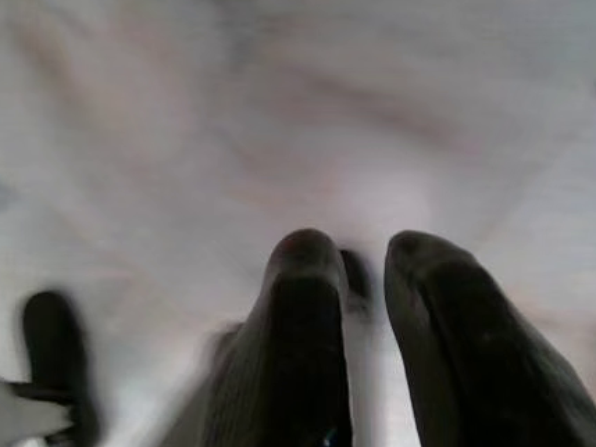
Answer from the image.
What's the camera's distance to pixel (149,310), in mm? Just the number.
654
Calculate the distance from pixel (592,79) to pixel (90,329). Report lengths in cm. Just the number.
64.7
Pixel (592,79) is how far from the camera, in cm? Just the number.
62.8
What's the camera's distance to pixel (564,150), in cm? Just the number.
61.8
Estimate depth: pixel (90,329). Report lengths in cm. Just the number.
66.1
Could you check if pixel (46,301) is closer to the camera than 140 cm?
yep
